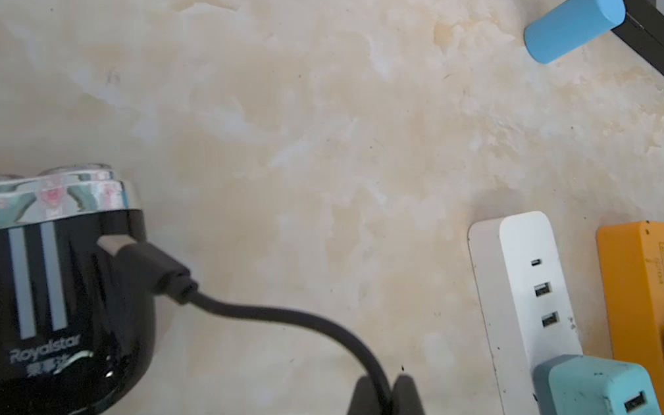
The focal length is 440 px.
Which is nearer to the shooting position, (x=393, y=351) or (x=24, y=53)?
(x=24, y=53)

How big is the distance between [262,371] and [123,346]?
59 mm

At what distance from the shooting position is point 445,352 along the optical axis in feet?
0.721

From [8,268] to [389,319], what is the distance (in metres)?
0.141

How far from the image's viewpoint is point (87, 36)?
18.0 centimetres

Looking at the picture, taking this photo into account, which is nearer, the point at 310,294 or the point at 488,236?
the point at 310,294

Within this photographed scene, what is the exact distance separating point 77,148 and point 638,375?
230 millimetres

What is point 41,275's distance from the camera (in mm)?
135

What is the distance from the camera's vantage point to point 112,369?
142 mm

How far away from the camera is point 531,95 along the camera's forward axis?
0.280 meters

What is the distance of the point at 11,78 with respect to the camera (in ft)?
0.553

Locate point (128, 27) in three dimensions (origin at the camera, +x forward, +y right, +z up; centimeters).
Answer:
(18.6, -8.2, 6.9)

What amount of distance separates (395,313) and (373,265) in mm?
23

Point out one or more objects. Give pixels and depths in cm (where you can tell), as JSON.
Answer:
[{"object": "white power strip", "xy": [520, 258], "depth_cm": 21.6}, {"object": "black electric shaver", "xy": [27, 315], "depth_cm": 13.3}, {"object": "plug", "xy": [144, 258]}]

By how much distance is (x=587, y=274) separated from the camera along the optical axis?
0.272 meters

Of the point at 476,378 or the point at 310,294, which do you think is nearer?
the point at 310,294

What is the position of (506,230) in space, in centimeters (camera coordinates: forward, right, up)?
(21.6, 8.8, -1.1)

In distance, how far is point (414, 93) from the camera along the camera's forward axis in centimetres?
24.0
